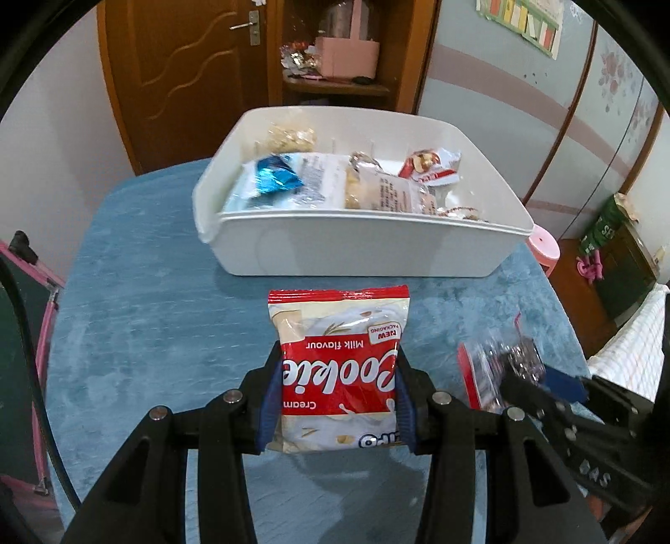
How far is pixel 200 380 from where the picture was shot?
0.588 feet

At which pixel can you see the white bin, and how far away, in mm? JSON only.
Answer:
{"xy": [356, 251], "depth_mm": 208}

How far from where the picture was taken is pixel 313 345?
10.4 centimetres

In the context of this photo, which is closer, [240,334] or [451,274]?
[240,334]

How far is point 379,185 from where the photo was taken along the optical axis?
0.245 m

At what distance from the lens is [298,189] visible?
0.206 metres

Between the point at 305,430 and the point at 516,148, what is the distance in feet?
3.645

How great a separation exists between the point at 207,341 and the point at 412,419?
0.605ft

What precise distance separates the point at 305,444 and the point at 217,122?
1.400 m

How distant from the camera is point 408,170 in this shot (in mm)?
303

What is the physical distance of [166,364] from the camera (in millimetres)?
182

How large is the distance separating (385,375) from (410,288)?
15.5 centimetres

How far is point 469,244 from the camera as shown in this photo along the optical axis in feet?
0.654

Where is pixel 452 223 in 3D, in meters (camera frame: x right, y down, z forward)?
(0.091, -0.045, 0.178)

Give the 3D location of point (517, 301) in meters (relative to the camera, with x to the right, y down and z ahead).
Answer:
(0.211, 0.020, 0.241)

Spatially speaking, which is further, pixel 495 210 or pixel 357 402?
pixel 495 210

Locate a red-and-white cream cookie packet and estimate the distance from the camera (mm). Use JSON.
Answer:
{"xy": [339, 356], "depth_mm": 102}

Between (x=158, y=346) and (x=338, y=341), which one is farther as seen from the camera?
(x=158, y=346)

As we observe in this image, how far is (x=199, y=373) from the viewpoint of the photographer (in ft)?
0.597
